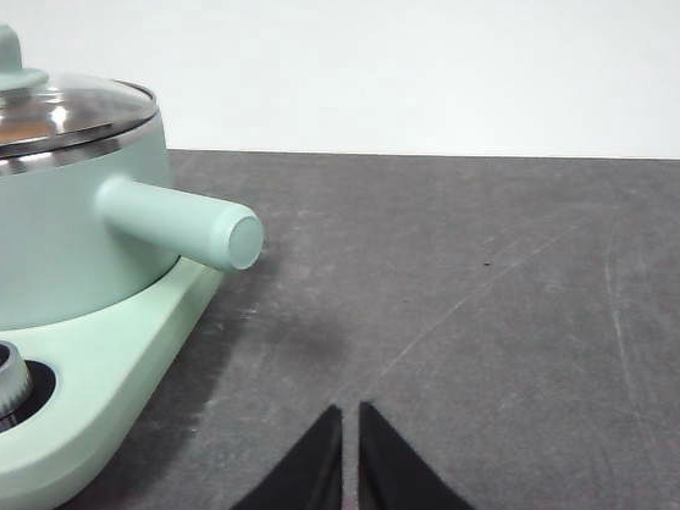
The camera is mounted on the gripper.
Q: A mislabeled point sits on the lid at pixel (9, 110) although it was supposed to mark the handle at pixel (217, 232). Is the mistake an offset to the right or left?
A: Left
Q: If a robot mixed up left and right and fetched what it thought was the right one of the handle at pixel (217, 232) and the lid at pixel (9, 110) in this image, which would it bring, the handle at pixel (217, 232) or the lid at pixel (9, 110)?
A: The lid
